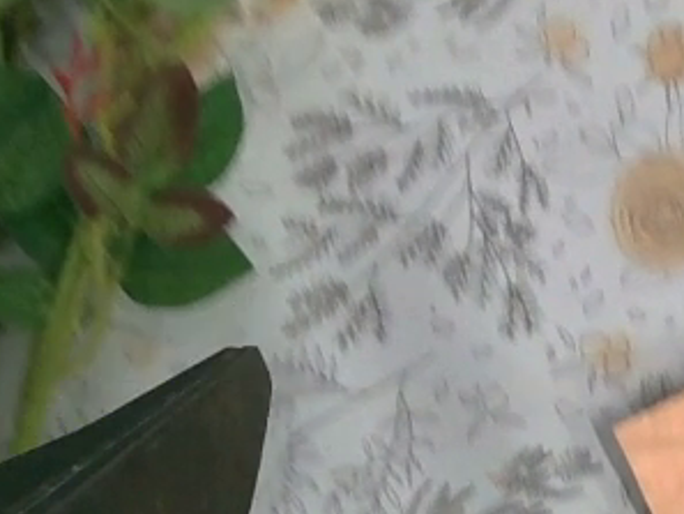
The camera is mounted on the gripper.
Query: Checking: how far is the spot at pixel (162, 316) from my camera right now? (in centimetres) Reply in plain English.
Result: The spot at pixel (162, 316) appears at a camera distance of 34.3 centimetres.
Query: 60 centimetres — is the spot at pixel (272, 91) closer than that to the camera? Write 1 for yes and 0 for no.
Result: 1
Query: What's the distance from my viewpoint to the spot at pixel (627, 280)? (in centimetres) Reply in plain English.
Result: The distance between the lens and the spot at pixel (627, 280) is 31.8 centimetres.
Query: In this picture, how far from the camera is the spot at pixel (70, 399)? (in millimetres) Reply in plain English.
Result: The estimated depth of the spot at pixel (70, 399) from the camera is 345 millimetres.
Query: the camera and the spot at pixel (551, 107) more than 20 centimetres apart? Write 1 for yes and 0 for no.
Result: 1
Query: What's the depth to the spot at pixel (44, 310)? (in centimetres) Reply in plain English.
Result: The estimated depth of the spot at pixel (44, 310) from the camera is 32.9 centimetres.
